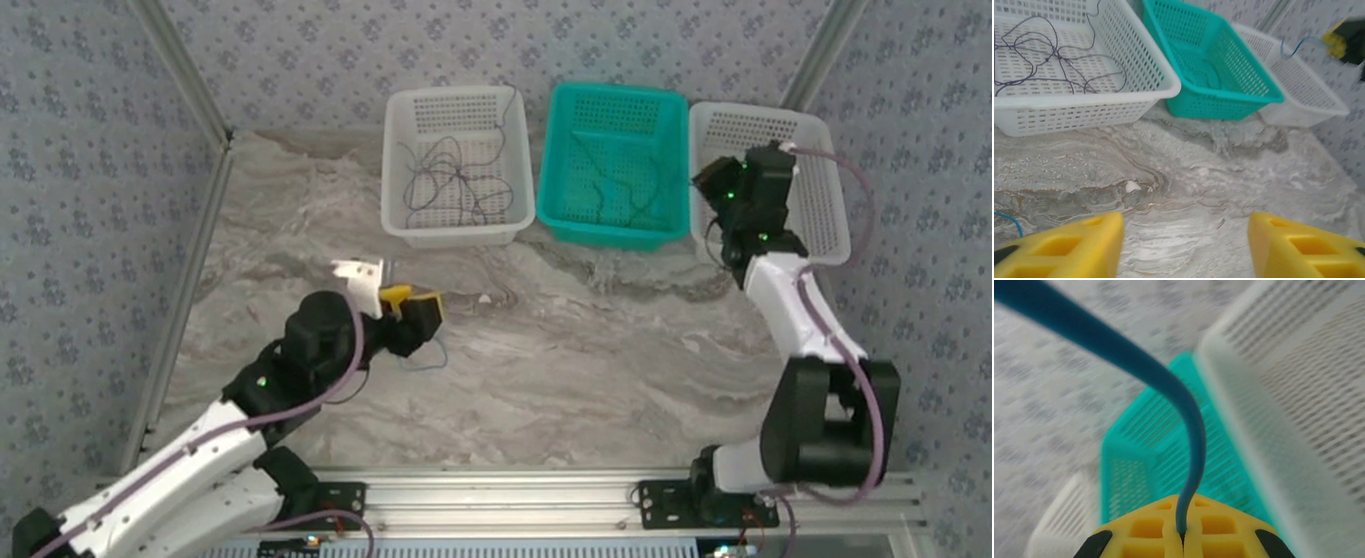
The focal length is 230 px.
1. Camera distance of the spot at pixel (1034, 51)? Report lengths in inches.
15.6 in
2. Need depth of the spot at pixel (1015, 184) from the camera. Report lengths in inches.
10.4 in
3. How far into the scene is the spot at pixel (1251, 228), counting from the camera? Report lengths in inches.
3.5 in
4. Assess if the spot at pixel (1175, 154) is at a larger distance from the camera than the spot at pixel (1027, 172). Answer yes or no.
yes
